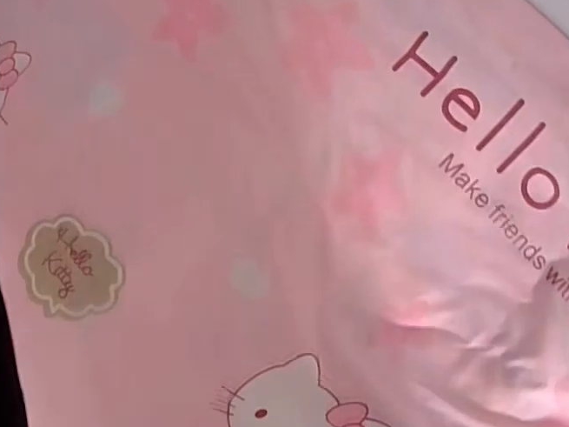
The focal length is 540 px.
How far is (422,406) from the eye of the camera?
0.510 metres

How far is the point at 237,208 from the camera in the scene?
0.564 meters

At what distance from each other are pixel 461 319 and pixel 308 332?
16.2cm

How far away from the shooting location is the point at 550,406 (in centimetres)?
48.8

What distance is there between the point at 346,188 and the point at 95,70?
322 millimetres

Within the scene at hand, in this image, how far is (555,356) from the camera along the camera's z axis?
48.6cm

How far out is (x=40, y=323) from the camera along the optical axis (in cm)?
57.2

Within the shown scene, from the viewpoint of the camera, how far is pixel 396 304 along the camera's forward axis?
0.532 meters

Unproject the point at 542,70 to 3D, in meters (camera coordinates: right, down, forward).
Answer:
(0.258, -0.150, 0.480)

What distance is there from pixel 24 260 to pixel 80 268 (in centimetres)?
8.5

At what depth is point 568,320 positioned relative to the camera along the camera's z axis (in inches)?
19.20

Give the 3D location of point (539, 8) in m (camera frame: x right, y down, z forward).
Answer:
(0.256, -0.214, 0.469)

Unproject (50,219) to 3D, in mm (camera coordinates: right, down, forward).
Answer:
(-270, 2, 579)

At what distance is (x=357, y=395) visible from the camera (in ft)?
1.702

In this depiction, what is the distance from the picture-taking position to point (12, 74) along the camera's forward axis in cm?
60.0
